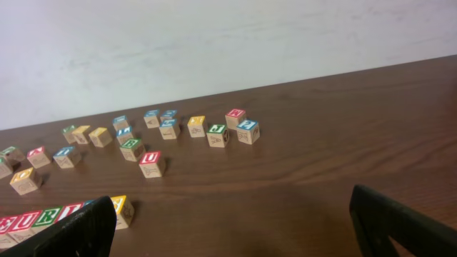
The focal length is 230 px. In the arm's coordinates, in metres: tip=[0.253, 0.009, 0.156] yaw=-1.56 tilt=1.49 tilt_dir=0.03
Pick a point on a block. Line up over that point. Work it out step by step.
Block: at (124, 210)
Where the gripper would land: below the picture
Error right in the picture ≈ -0.161 m
Error up in the picture ≈ 0.141 m
Picture right, in the arm's axes = (cos(yaw), sin(yaw)) = (cos(-1.56), sin(-1.56)) = (0.011, -1.000)
Picture up, in the arm's axes = (-sin(yaw), cos(yaw)) = (1.000, 0.011)
Move = error right * picture right + error up * picture up = -0.161 * (0.011, -1.000) + 0.141 * (1.000, 0.011) = (0.139, 0.163) m
New position = tip + move = (0.253, 0.009) + (0.139, 0.163) = (0.392, 0.172) m
Length of the move = sqrt(0.139^2 + 0.163^2) = 0.214 m
Lined up to begin with (within 0.02 m)? 0.214 >= 0.02, so no
